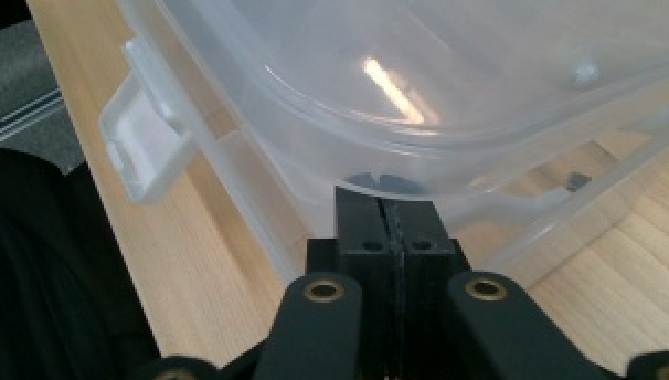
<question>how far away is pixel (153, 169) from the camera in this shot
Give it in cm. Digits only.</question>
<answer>22.8</answer>
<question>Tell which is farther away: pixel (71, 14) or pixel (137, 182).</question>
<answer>pixel (71, 14)</answer>
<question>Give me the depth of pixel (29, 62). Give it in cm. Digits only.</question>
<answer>135.2</answer>
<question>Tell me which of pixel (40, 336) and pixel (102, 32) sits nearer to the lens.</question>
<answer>pixel (40, 336)</answer>
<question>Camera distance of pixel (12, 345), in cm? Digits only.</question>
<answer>25.2</answer>
